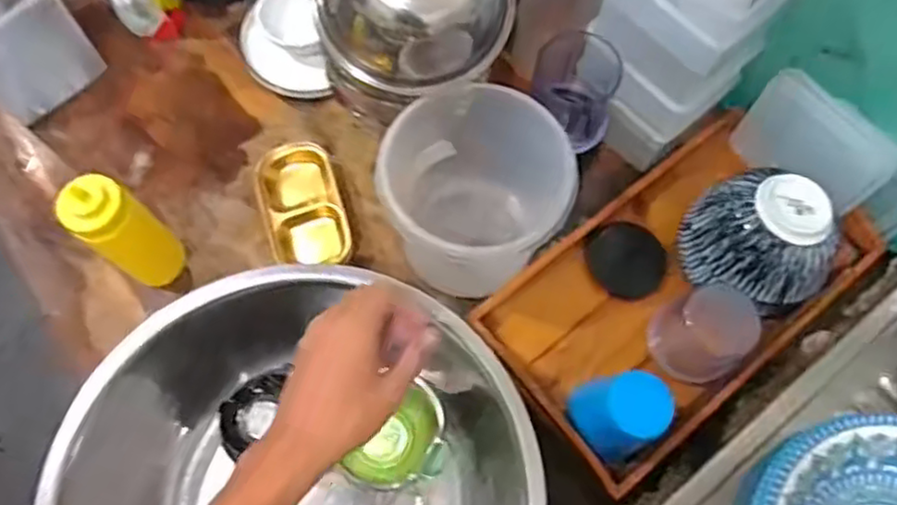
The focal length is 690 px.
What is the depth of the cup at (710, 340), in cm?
65.9
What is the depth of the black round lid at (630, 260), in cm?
73.2
